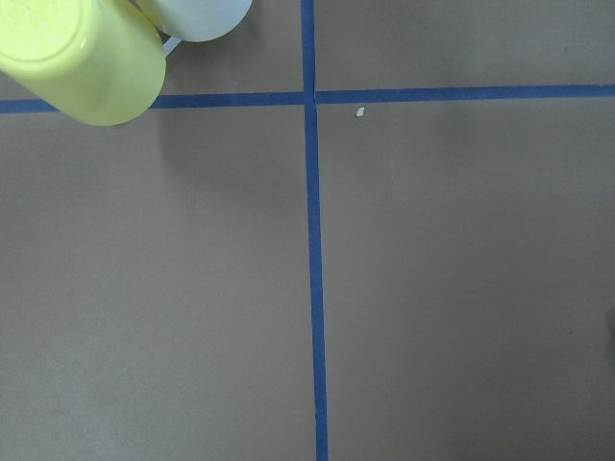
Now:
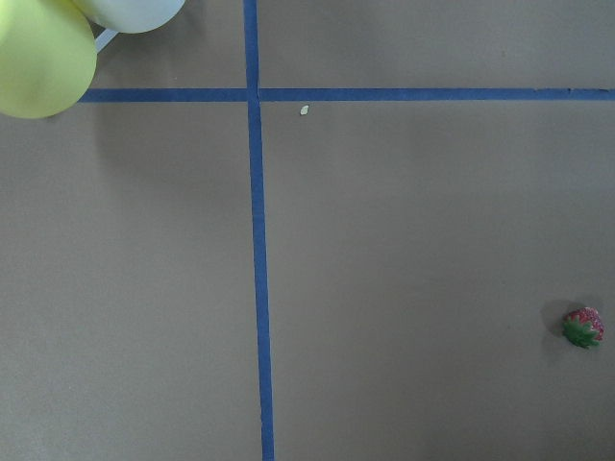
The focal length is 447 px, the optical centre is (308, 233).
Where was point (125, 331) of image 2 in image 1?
[186, 329]
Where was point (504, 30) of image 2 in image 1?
[568, 25]
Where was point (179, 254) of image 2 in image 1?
[237, 254]
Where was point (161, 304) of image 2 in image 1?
[220, 303]
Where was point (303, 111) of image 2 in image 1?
[358, 113]
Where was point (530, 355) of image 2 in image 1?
[595, 363]
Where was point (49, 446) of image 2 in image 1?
[114, 436]
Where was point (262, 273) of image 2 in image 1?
[318, 274]
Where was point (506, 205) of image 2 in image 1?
[570, 205]
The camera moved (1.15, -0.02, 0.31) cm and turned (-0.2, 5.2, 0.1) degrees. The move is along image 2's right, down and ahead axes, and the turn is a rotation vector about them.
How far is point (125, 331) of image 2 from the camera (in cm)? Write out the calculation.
Same point in image 1: (186, 329)
Lens distortion: small
Corrected for the turn = (186, 329) rotated by (0.2, -5.2, -0.1) degrees = (141, 330)
Parallax in x = 141 - 125 = 16 px
Pixels from centre = 141 - 308 = -167 px
Depth = (focal length * move right - pixels from centre * move ahead) / parallax = (447 * 1.15 - (-167) * 0.31) / 16 = (514.05 - (-51.77)) / 16 = 565.82 / 16 = 35.4 cm
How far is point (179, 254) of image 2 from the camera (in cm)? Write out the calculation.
Same point in image 1: (237, 254)
Lens distortion: small
Corrected for the turn = (237, 254) rotated by (0.2, -5.2, -0.1) degrees = (195, 253)
Parallax in x = 195 - 179 = 16 px
Pixels from centre = 195 - 308 = -113 px
Depth = (focal length * move right - pixels from centre * move ahead) / parallax = (447 * 1.15 - (-113) * 0.31) / 16 = (514.05 - (-35.03)) / 16 = 549.08 / 16 = 34.3 cm
